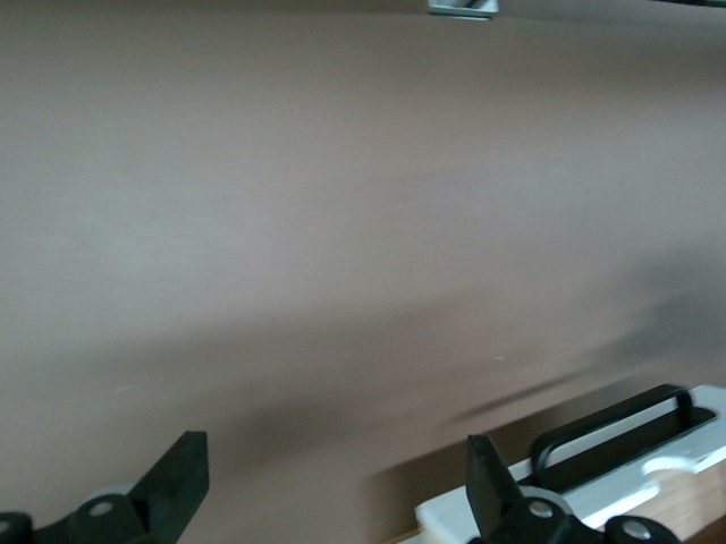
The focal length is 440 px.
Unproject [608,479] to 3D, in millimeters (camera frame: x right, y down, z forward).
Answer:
(173, 145, 311)

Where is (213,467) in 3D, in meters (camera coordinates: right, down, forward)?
(-0.129, 0.161, 0.368)

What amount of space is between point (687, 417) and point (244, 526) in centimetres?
38.7

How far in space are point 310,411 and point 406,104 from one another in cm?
30.7

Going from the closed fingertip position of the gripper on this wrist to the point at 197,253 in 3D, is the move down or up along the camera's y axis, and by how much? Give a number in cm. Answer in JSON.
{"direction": "up", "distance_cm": 8.2}

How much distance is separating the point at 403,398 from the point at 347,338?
0.086 m

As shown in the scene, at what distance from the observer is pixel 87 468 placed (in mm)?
332

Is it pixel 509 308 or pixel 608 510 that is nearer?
pixel 608 510

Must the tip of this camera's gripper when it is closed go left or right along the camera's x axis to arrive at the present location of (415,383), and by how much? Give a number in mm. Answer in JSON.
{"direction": "right", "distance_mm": 59}

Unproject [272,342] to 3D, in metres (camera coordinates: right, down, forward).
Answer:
(-0.082, 0.058, 0.384)

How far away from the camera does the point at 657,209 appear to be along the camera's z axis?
0.570 m

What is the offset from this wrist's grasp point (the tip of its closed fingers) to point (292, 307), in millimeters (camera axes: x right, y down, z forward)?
(-56, -35, 226)

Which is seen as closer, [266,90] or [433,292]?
[266,90]

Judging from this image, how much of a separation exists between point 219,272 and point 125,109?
0.475 feet

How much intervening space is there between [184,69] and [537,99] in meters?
0.368

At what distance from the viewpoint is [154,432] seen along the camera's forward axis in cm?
35.0

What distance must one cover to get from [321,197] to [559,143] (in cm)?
29.6

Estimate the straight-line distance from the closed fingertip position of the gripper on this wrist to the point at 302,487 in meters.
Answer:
0.270

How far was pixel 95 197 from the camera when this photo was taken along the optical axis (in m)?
0.332

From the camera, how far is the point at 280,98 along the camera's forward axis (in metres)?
0.383

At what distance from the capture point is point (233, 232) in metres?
0.370

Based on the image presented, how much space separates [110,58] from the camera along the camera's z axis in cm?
33.5

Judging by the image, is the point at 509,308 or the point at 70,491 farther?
the point at 509,308

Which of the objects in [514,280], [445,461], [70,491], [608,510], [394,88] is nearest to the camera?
[608,510]

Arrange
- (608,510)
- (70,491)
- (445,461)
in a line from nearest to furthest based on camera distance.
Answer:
(608,510) < (70,491) < (445,461)

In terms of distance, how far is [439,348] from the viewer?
17.67 inches

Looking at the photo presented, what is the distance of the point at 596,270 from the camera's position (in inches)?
20.91
